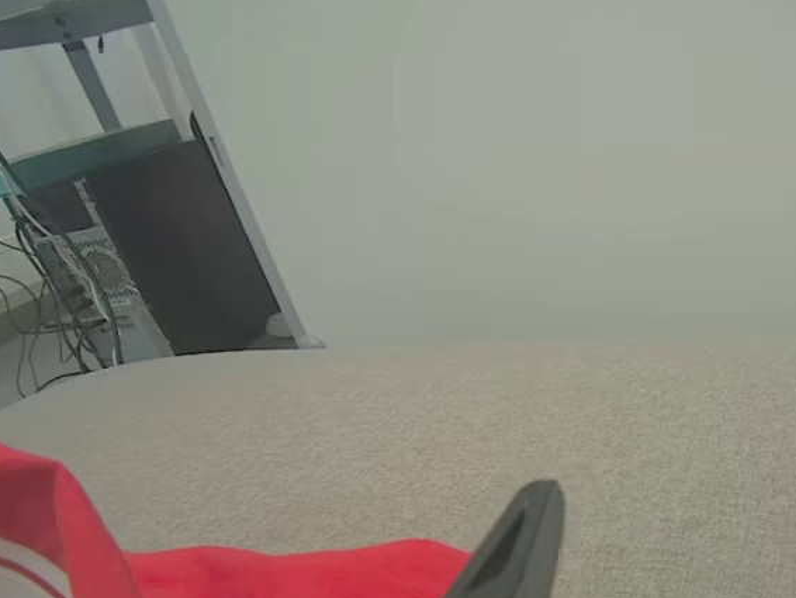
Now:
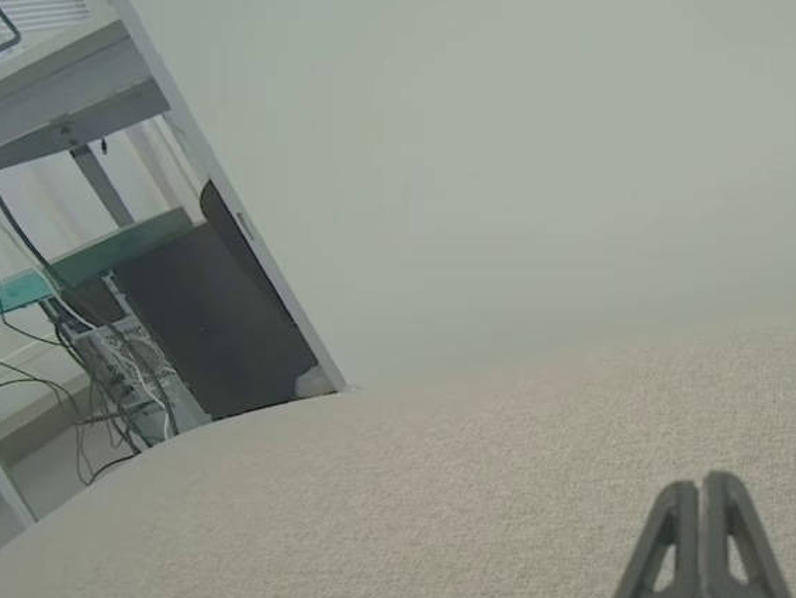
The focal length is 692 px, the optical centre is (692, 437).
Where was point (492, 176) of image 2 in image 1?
[486, 139]
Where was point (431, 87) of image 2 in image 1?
[432, 33]
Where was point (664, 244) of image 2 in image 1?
[659, 239]
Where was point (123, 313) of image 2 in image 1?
[89, 222]
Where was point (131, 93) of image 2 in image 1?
out of view
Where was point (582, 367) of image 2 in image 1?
[536, 370]
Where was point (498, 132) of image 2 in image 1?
[498, 93]
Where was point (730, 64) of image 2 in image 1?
[756, 58]
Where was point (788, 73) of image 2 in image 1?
out of view
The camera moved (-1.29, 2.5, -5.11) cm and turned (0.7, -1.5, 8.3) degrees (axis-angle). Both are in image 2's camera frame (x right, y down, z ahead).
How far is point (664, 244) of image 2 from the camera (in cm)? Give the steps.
Match in image 1: (659, 239)
Lens distortion: small
Without the rotation = (659, 239) rotated by (-0.7, 1.5, -8.3) degrees = (650, 254)
Parallax in x = 650 − 664 = -14 px
Pixels from centre = 650 − 692 = -42 px
Depth = (focal length × move right − pixels from centre × move ahead) ÷ parallax = (692 × (-1.29) − (-42) × (-5.11)) ÷ (-14) = (-892.68 − 214.62) ÷ (-14) = -1107.3 ÷ (-14) = 79.1 cm
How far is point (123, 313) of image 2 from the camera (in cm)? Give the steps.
Match in image 1: (89, 222)
Lens distortion: too large to triangulate
Depth by eye ≈ 137.7 cm
